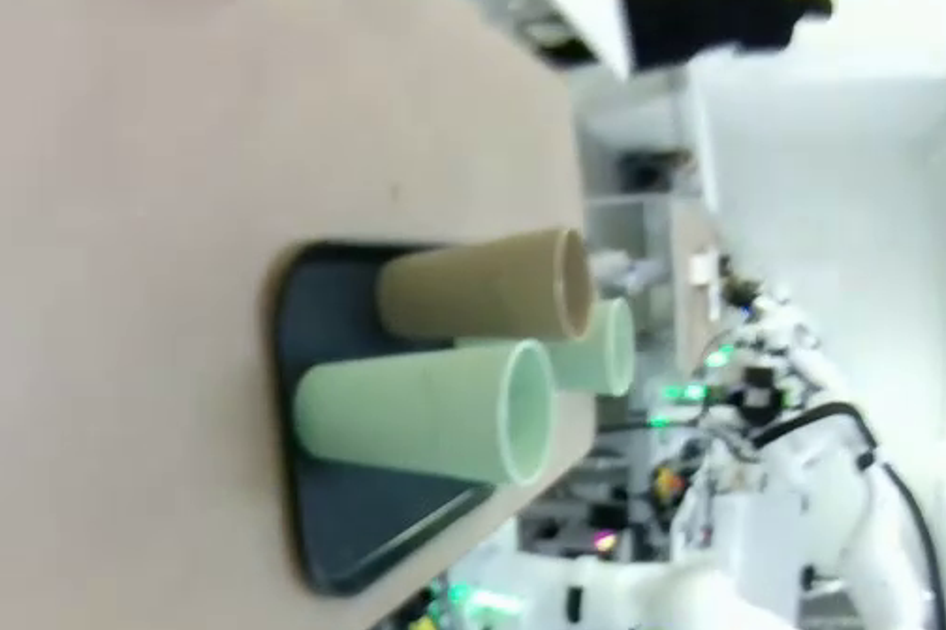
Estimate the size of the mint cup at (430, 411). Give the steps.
True span: about 17.5 cm
Opposite edges: (294, 411), (553, 411)
Span in the image = 553 - 294 = 259 px
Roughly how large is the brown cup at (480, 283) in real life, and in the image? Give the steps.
True span: about 17.1 cm
Opposite edges: (378, 283), (591, 283)
Span in the image = 591 - 378 = 213 px
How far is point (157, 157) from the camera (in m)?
0.362
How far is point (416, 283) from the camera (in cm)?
52.6
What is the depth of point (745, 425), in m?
0.873
